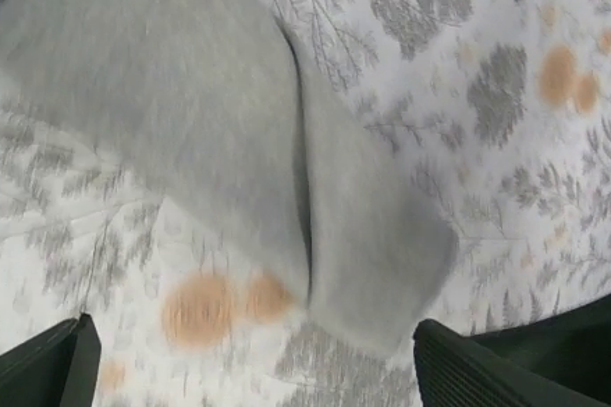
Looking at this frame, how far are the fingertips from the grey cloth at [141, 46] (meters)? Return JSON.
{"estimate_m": 0.130}
